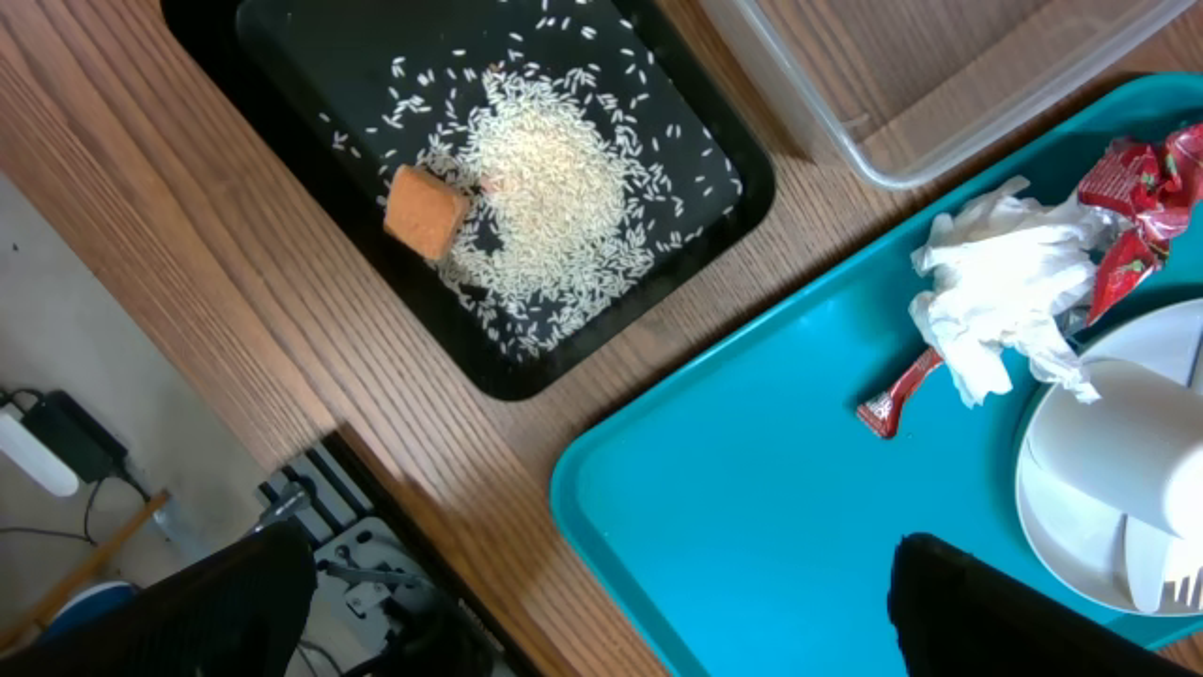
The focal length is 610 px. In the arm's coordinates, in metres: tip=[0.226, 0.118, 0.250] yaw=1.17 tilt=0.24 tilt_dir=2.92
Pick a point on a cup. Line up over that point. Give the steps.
Cup: pixel (1117, 444)
Spot straight below the gripper: (621, 299)
Error right in the picture ~ 0.240 m
Error up in the picture ~ -0.057 m
Picture right, in the arm's axes = (cos(yaw), sin(yaw)) = (cos(1.17), sin(1.17)) = (0.390, 0.921)
Picture up, in the arm's axes = (-sin(yaw), cos(yaw)) = (-0.921, 0.390)
Move = error right * picture right + error up * picture up = 0.240 * (0.390, 0.921) + (-0.057) * (-0.921, 0.390) = (0.146, 0.199) m
New position = tip + move = (0.226, 0.118) + (0.146, 0.199) = (0.372, 0.317) m
Length of the move = sqrt(0.146**2 + 0.199**2) = 0.247 m
Lined up to begin with (within 0.02 m)? 0.247 >= 0.02, so no
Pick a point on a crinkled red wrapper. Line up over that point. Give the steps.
Crinkled red wrapper: pixel (1141, 181)
Spot straight below the gripper: (621, 299)
Error right in the picture ~ 0.229 m
Error up in the picture ~ 0.065 m
Picture right, in the arm's axes = (cos(yaw), sin(yaw)) = (cos(1.17), sin(1.17)) = (0.390, 0.921)
Picture up, in the arm's axes = (-sin(yaw), cos(yaw)) = (-0.921, 0.390)
Move = error right * picture right + error up * picture up = 0.229 * (0.390, 0.921) + 0.065 * (-0.921, 0.390) = (0.029, 0.236) m
New position = tip + move = (0.226, 0.118) + (0.029, 0.236) = (0.255, 0.354) m
Length of the move = sqrt(0.029**2 + 0.236**2) = 0.238 m
Lined up to begin with (within 0.02 m)? 0.238 >= 0.02, so no
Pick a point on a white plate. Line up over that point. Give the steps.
White plate: pixel (1072, 523)
Spot straight below the gripper: (621, 299)
Error right in the picture ~ 0.267 m
Error up in the picture ~ -0.127 m
Picture right, in the arm's axes = (cos(yaw), sin(yaw)) = (cos(1.17), sin(1.17)) = (0.390, 0.921)
Picture up, in the arm's axes = (-sin(yaw), cos(yaw)) = (-0.921, 0.390)
Move = error right * picture right + error up * picture up = 0.267 * (0.390, 0.921) + (-0.127) * (-0.921, 0.390) = (0.221, 0.196) m
New position = tip + move = (0.226, 0.118) + (0.221, 0.196) = (0.447, 0.314) m
Length of the move = sqrt(0.221**2 + 0.196**2) = 0.295 m
Lined up to begin with (within 0.02 m)? 0.295 >= 0.02, so no
